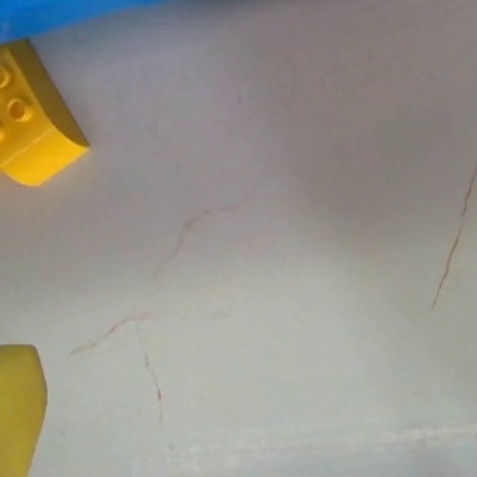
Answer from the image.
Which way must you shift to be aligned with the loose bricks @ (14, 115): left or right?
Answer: left
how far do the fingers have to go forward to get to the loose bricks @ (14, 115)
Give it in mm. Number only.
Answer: 148
